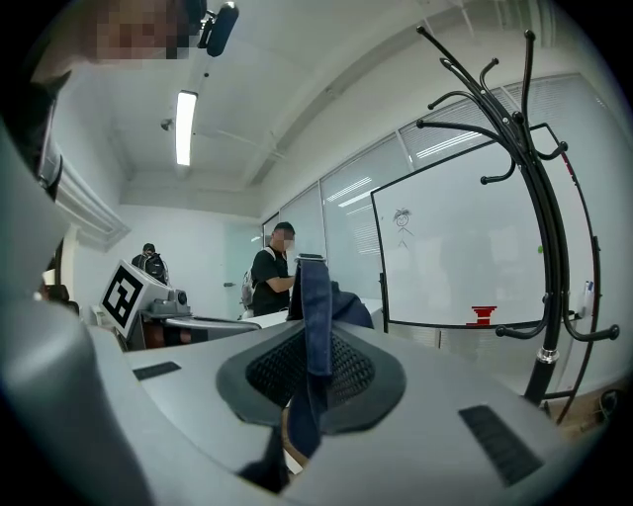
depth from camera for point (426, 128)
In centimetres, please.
88.9 cm
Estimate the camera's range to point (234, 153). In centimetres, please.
246.4 cm
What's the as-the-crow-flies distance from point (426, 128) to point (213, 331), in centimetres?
169.0 cm
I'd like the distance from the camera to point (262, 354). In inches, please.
2.5 in
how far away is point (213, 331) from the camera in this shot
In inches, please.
4.6 in
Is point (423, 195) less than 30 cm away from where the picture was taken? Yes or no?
no
